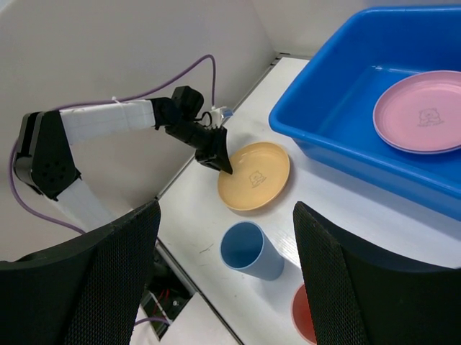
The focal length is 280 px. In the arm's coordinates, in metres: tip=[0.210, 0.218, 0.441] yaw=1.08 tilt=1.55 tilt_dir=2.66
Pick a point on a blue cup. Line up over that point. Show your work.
Blue cup: at (247, 251)
Spot straight below the gripper: (364, 332)
Error right in the picture ≈ -0.170 m
Error up in the picture ≈ 0.144 m
Picture right, in the arm's axes = (cos(yaw), sin(yaw)) = (cos(1.08), sin(1.08)) = (0.471, 0.882)
Picture up, in the arm's axes = (-sin(yaw), cos(yaw)) = (-0.882, 0.471)
Move = error right * picture right + error up * picture up = -0.170 * (0.471, 0.882) + 0.144 * (-0.882, 0.471) = (-0.207, -0.082) m
Target = tip + move = (0.210, 0.218) + (-0.207, -0.082) = (0.003, 0.136) m
Length of the move = sqrt((-0.207)^2 + (-0.082)^2) = 0.223 m
Lined up before moving (within 0.02 m)? 0.223 >= 0.02, so no
